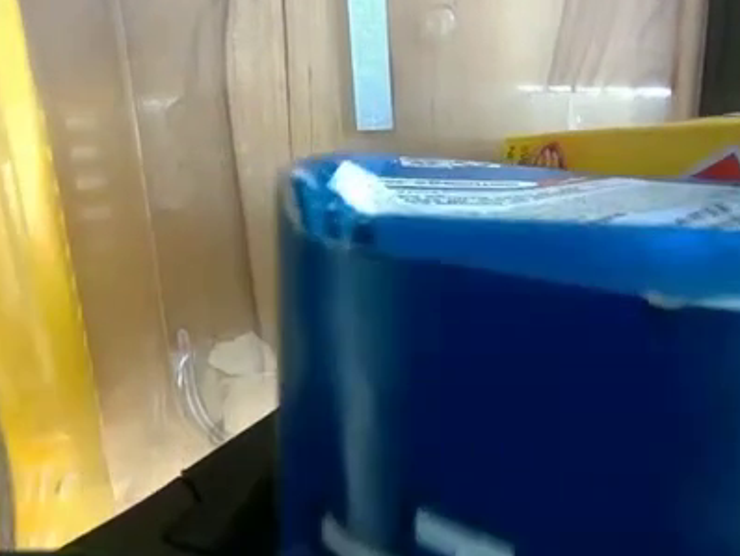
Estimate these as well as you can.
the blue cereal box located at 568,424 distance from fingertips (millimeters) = 65
